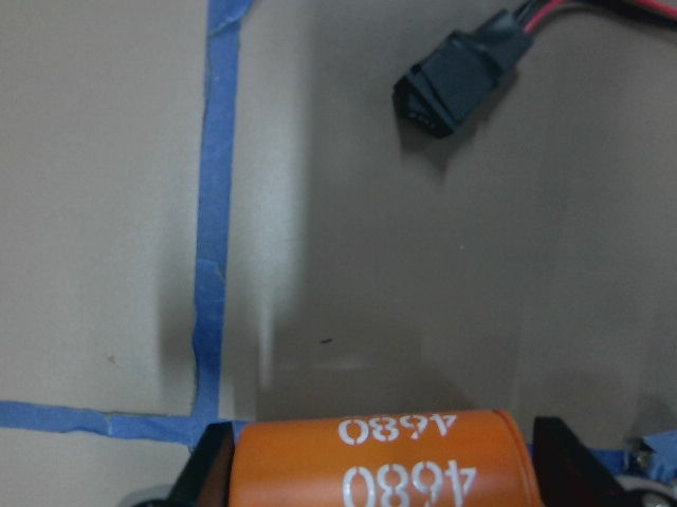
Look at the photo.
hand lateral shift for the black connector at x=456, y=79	Right: 2 cm.
